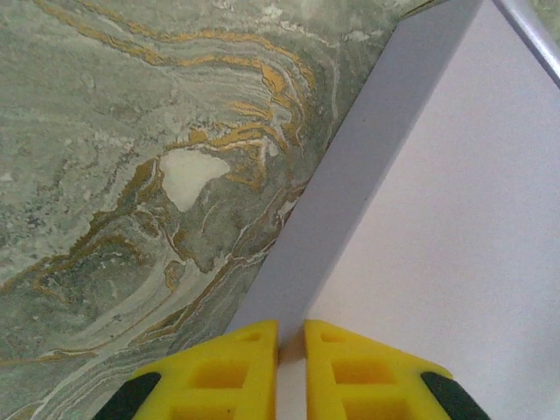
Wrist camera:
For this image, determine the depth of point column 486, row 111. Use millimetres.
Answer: It's roughly 102 millimetres from the lens.
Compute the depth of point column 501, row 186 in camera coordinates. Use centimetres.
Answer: About 11.2 centimetres from the camera.
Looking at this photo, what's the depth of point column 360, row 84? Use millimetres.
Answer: Maybe 127 millimetres.
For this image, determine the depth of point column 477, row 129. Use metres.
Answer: It's roughly 0.102 metres from the lens.
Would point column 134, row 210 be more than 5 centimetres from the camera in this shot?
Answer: yes
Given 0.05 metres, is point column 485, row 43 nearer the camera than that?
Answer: no
